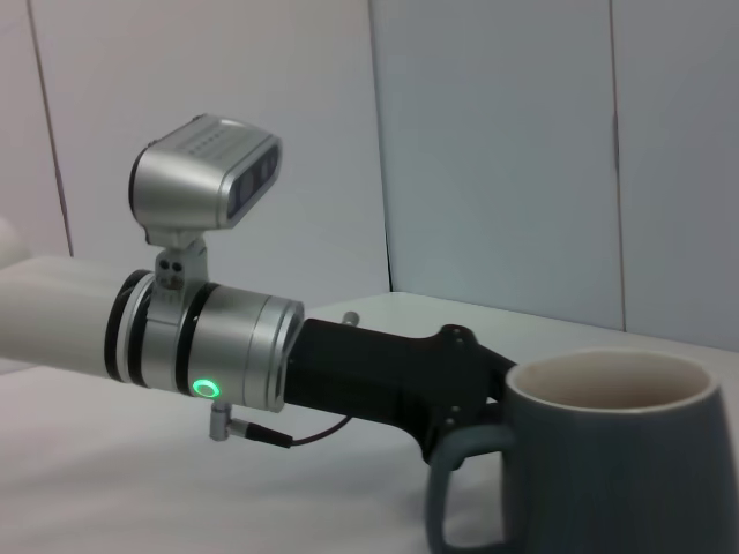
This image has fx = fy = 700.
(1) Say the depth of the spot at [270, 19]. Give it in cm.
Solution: 85.6
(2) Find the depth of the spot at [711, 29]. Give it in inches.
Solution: 21.5
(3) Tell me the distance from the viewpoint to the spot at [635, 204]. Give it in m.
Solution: 0.634
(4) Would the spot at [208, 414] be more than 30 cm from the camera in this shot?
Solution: Yep
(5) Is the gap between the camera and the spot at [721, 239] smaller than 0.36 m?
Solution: Nope
